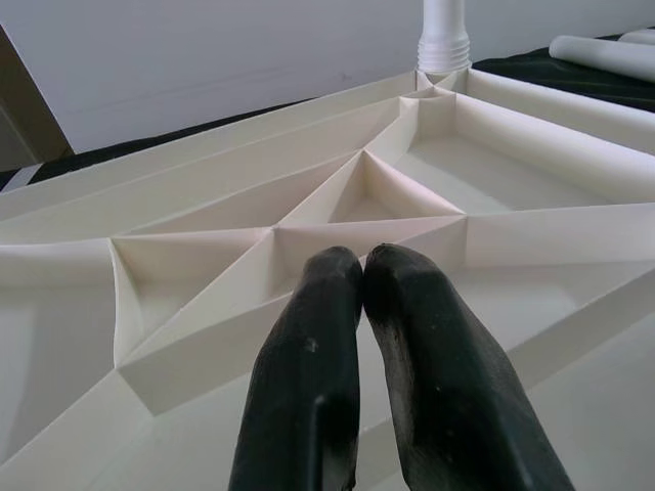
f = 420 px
(1) Between pixel (572, 134) and pixel (461, 54), which is at greater depth? Tell me briefly.
Solution: Pixel (461, 54), I'd say.
(2) Is it pixel (623, 341) or pixel (328, 296) that's farther from the camera? Answer in a sentence.
Solution: The farther one is pixel (623, 341).
(3) Estimate the camera's range to pixel (643, 178). No need to be exact. Tell me briefly.
Solution: Around 23 centimeters.
(4) Which one's further back, pixel (300, 285) or pixel (324, 63)? Answer in a sentence.
Solution: Pixel (324, 63) is further away.
